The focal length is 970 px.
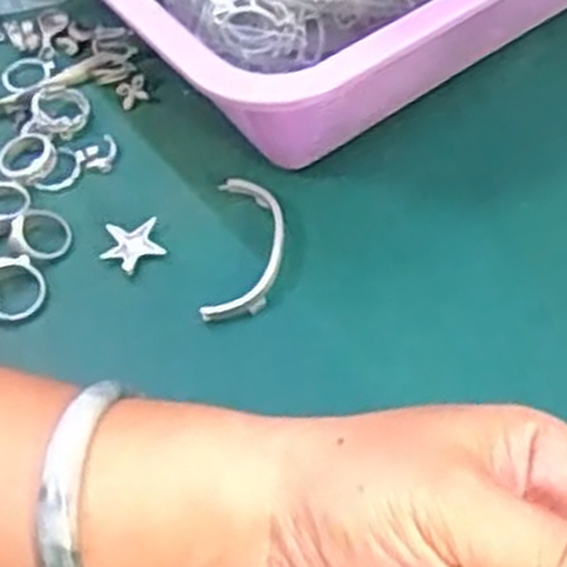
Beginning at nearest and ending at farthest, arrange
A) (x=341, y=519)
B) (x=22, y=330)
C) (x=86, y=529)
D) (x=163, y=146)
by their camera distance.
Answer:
(x=341, y=519)
(x=86, y=529)
(x=22, y=330)
(x=163, y=146)

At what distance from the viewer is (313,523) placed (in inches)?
9.55

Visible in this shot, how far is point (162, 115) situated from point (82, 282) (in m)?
0.090

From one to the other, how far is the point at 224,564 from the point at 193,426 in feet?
0.119

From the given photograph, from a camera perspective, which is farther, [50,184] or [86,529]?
[50,184]

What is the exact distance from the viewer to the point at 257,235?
38.9 centimetres

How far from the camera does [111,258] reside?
386 mm

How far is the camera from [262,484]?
25.5 cm

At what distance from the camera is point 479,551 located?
8.86 inches

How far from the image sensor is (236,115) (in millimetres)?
336

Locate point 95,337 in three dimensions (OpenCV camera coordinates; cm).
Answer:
(-6.9, 1.9, 37.3)

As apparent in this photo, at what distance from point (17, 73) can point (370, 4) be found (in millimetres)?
175

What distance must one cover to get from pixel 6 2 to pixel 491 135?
0.794 feet

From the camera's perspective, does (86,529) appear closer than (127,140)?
Yes

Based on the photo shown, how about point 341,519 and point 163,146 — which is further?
point 163,146

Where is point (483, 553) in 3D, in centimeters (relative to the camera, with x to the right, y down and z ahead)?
(4.6, 6.1, 22.5)

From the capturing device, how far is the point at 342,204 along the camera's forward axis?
397 millimetres

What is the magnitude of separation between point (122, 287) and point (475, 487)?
0.191 metres

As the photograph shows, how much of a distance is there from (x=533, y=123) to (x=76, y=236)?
19.9cm

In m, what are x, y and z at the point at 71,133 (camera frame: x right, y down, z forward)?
(-0.091, -0.066, 0.424)

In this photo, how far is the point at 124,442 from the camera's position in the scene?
0.271 meters

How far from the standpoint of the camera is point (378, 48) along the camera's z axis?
33.1 centimetres

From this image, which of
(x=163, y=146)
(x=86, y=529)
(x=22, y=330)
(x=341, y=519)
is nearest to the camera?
(x=341, y=519)
